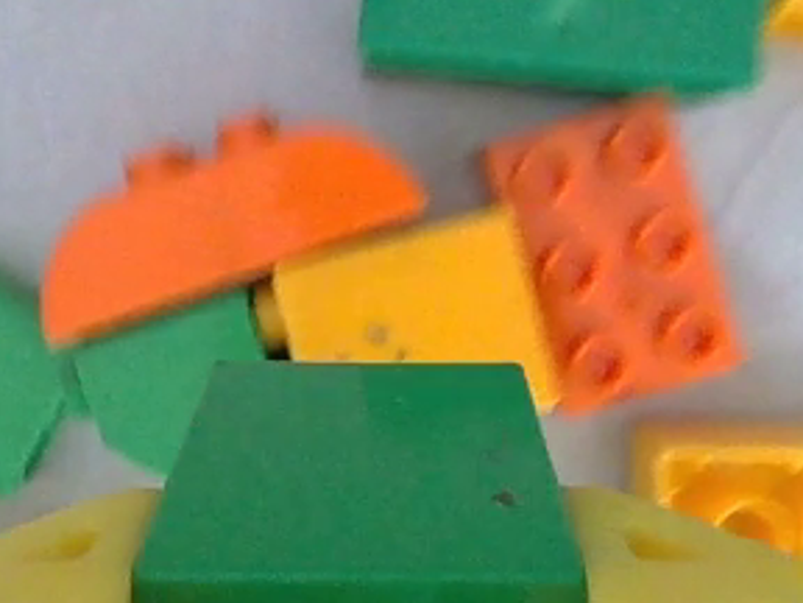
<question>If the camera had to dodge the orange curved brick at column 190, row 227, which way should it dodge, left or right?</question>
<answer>right</answer>
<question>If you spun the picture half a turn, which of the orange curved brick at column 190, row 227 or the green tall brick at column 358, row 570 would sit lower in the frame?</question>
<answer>the orange curved brick</answer>
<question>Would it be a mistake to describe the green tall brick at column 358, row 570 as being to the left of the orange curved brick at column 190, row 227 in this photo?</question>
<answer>yes</answer>
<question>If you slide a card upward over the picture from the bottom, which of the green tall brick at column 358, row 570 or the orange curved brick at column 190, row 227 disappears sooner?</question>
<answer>the green tall brick</answer>
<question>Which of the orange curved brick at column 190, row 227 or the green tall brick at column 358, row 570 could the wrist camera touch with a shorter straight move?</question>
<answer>the green tall brick</answer>
